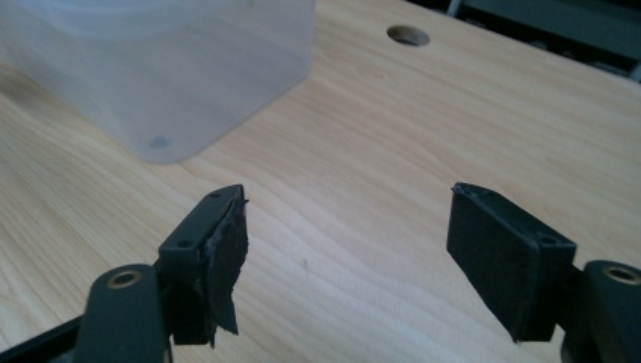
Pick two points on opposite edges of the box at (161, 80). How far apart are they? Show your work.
Physical size ~ 20.6 cm
Edges: (35, 80), (300, 80)
Apparent size = 300 - 35 = 265 px
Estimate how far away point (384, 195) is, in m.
0.222
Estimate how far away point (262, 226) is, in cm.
19.9
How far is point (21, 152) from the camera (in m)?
0.218
